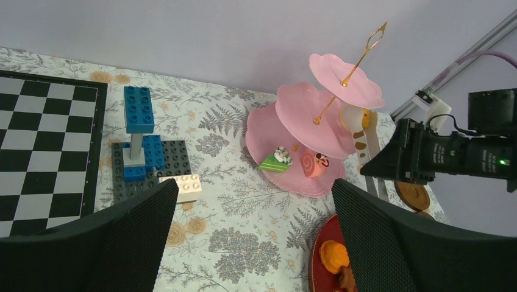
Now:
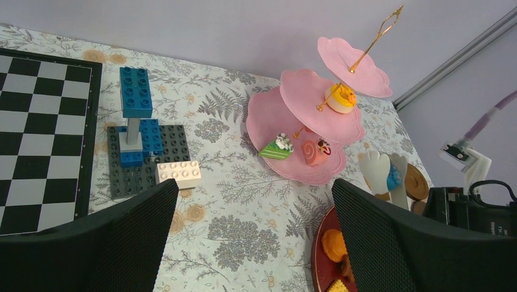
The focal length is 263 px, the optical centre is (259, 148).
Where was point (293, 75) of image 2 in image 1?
[290, 90]
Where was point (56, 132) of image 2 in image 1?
[63, 149]
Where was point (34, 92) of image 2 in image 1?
[43, 111]
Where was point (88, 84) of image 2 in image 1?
[94, 103]
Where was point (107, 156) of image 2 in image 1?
[111, 171]
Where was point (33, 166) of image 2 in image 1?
[41, 182]
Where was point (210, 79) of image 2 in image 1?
[210, 96]
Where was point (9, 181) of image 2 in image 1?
[17, 196]
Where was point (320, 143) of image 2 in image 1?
[318, 156]
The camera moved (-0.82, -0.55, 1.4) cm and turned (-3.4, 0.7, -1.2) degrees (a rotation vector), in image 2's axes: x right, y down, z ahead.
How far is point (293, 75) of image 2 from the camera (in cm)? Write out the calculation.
In image 1: (290, 90)
Lens distortion: small
Without the rotation = (290, 90) rotated by (3.4, -0.7, 1.2) degrees = (289, 74)
Shift in x = 289 - 293 = -4 px, too small to triangulate
Estimated depth ≈ 53.4 cm
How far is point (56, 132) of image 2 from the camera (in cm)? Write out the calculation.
In image 1: (63, 149)
Lens distortion: small
Without the rotation = (63, 149) rotated by (3.4, -0.7, 1.2) degrees = (58, 129)
Shift in y = 129 - 132 = -3 px, too small to triangulate
Estimated depth ≈ 39.2 cm
